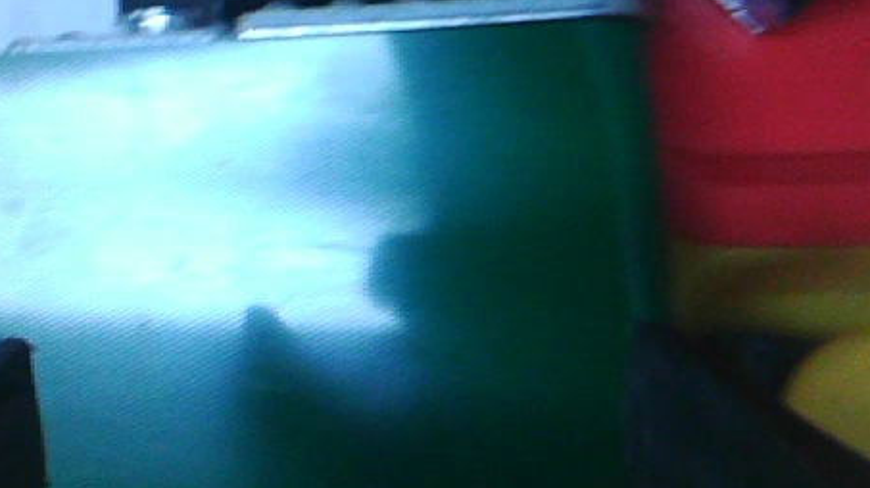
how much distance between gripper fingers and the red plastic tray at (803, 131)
Approximately 16.7 centimeters.

